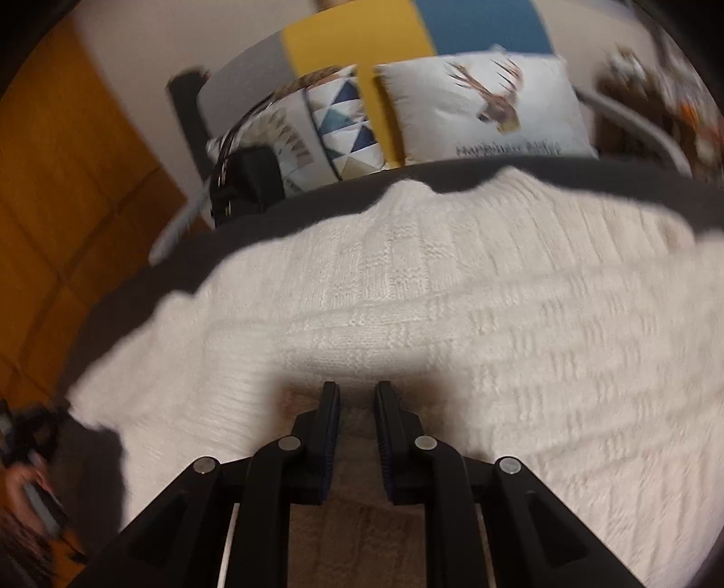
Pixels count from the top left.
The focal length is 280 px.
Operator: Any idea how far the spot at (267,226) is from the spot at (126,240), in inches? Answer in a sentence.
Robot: A straight line from the spot at (267,226) to the spot at (126,240) would be 42.4 inches long.
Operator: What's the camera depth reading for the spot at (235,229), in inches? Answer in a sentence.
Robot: The estimated depth of the spot at (235,229) from the camera is 13.1 inches.
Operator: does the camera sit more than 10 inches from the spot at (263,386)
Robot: no
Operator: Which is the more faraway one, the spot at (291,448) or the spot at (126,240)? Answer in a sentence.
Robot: Comparing the spot at (126,240) and the spot at (291,448), the more distant object is the spot at (126,240).
